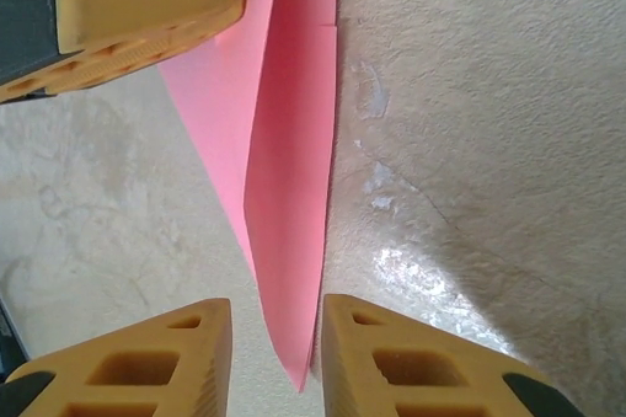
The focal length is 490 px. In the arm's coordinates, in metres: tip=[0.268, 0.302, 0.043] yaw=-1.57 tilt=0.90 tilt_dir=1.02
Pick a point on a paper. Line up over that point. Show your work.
Paper: pixel (255, 90)
Where the gripper would land: (377, 281)
Error right in the picture ≈ -0.042 m
Error up in the picture ≈ 0.047 m
Picture right, in the arm's axes = (cos(yaw), sin(yaw)) = (cos(-1.57), sin(-1.57)) = (0.001, -1.000)
Picture up, in the arm's axes = (-sin(yaw), cos(yaw)) = (1.000, 0.001)
Move = error right · picture right + error up · picture up = -0.042 · (0.001, -1.000) + 0.047 · (1.000, 0.001) = (0.047, 0.042) m
New position = tip + move = (0.268, 0.302) + (0.047, 0.042) = (0.315, 0.344) m
Distance to move = √(0.047² + 0.042²) = 0.063 m
Lined up before the move (within 0.02 m)? 0.063 ≥ 0.02, so no
